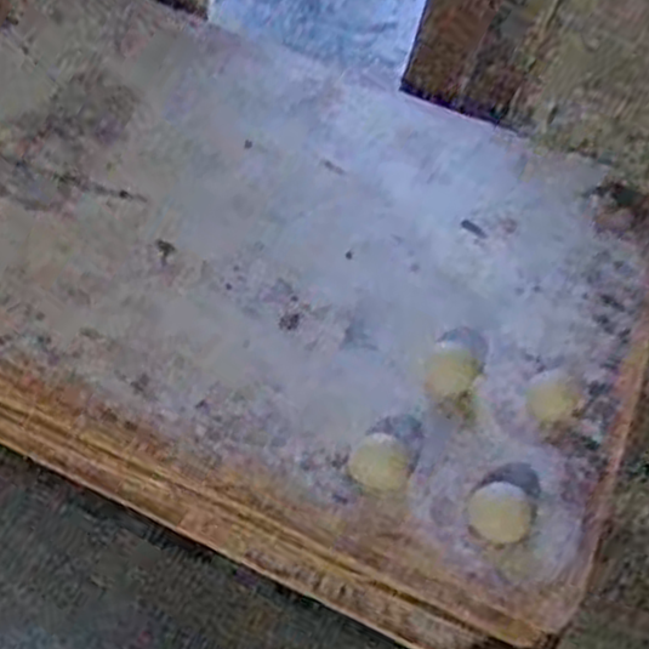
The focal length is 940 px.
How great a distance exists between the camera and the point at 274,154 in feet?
2.478

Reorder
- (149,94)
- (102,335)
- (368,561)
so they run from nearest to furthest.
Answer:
1. (368,561)
2. (102,335)
3. (149,94)

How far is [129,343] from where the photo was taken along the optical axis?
0.587m

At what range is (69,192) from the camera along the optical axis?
671mm

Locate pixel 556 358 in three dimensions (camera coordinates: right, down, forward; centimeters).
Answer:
(15.0, 2.4, 65.1)

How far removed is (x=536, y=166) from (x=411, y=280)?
0.670ft

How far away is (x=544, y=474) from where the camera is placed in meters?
0.581

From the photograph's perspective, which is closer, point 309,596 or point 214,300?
point 309,596

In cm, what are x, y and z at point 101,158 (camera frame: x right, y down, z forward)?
(-16.9, -12.5, 69.8)

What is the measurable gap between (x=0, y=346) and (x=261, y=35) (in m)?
0.590

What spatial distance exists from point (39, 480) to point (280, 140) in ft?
1.115

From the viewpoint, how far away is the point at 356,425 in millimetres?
573

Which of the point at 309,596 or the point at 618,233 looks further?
the point at 618,233

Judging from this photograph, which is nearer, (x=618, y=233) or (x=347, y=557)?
(x=347, y=557)

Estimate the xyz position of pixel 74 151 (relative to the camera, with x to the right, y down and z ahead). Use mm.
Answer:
(-191, -132, 704)

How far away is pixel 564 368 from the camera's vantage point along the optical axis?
25.50 inches

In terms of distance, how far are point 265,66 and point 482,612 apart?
51.2cm

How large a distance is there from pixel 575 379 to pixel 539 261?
0.103 metres

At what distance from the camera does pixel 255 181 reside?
0.726 meters

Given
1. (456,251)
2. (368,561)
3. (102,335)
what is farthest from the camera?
(456,251)

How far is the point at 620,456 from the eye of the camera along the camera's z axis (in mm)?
611

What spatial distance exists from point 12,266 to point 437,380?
291 mm

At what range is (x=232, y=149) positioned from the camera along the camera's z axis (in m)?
0.751
